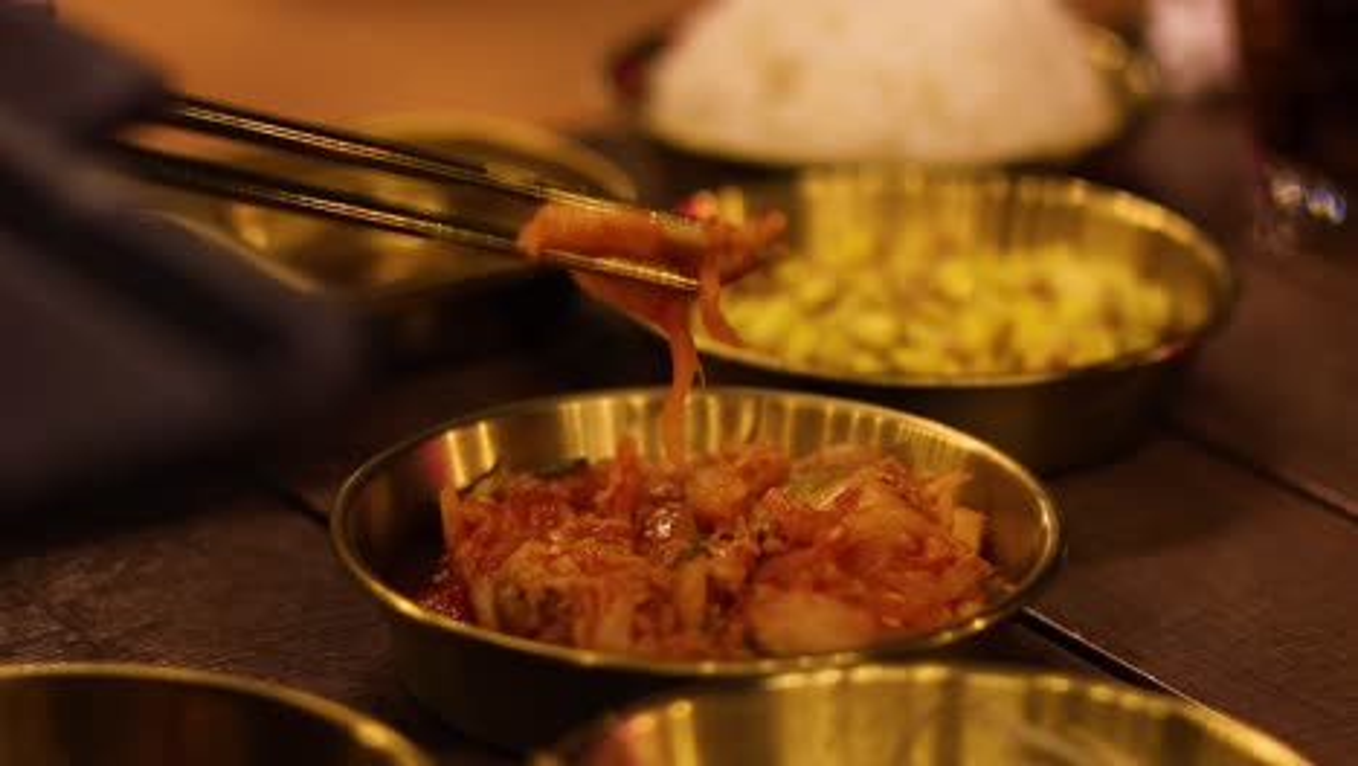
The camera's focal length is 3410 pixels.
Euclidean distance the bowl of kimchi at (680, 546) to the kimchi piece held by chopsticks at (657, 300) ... 2.2 inches
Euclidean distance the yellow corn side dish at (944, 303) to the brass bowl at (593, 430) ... 4.5 inches
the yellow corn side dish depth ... 28.9 inches
